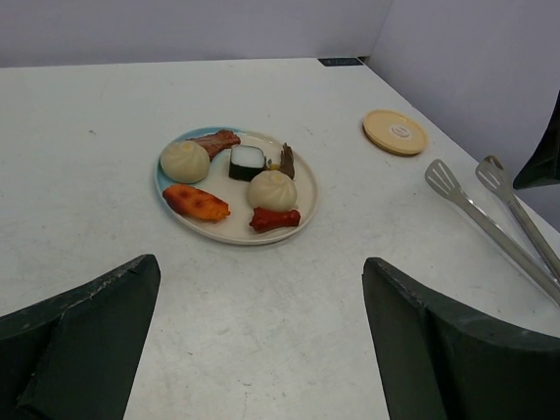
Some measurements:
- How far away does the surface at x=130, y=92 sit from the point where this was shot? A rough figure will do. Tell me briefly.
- 58 cm, roughly.
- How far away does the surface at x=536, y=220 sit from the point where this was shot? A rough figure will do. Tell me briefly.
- 60 cm, roughly.
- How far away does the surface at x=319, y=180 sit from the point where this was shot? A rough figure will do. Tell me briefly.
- 54 cm, roughly.
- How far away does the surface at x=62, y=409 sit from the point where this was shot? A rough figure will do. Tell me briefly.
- 8 cm, roughly.
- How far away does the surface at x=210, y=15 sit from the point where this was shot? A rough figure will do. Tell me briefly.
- 65 cm, roughly.
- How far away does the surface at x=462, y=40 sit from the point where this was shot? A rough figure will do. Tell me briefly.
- 71 cm, roughly.
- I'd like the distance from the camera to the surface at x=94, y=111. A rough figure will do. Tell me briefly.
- Around 53 cm.
